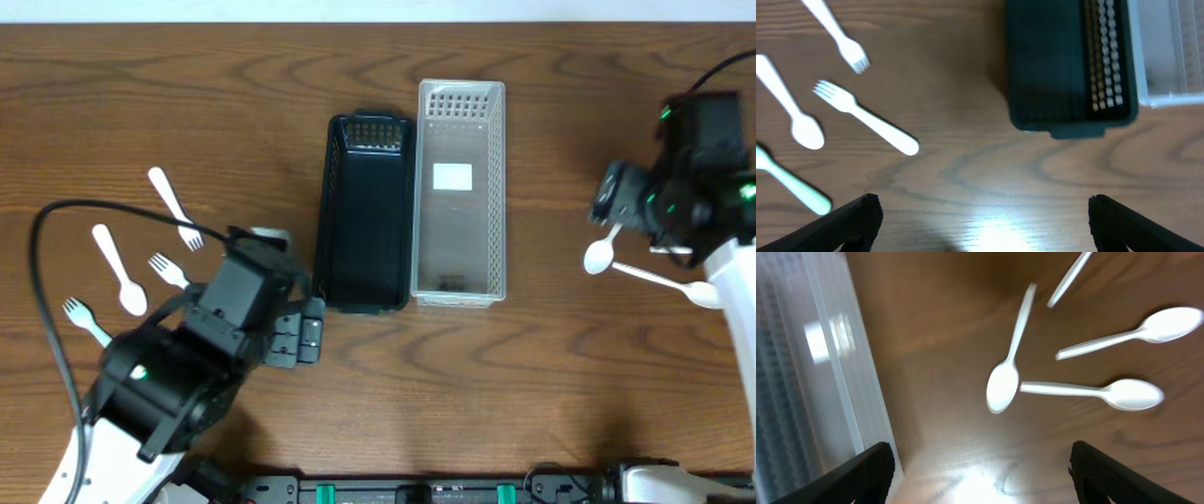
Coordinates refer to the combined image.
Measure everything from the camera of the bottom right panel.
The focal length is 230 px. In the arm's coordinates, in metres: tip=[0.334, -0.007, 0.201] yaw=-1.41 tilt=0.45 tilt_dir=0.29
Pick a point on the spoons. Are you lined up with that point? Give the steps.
Spoons: at (1008, 365)
Going straight down, the gripper lands at: (989, 406)
Gap right in the image ≈ 0.025 m
Gap up in the image ≈ 0.055 m
Image right, in the arm's axes = (cos(yaw), sin(yaw)) = (cos(-1.41), sin(-1.41)) = (0.160, -0.987)
Image up, in the arm's axes = (-sin(yaw), cos(yaw)) = (0.987, 0.160)
Move = gap right × image right + gap up × image up = 0.025 × (0.160, -0.987) + 0.055 × (0.987, 0.160) = (0.058, -0.016) m
Target = tip + move = (0.334, -0.007) + (0.058, -0.016) = (0.392, -0.023) m
Length of the move = √(0.058² + (-0.016)²) = 0.060 m
Lined up (within 0.02 m)? 0.060 ≥ 0.02, so no
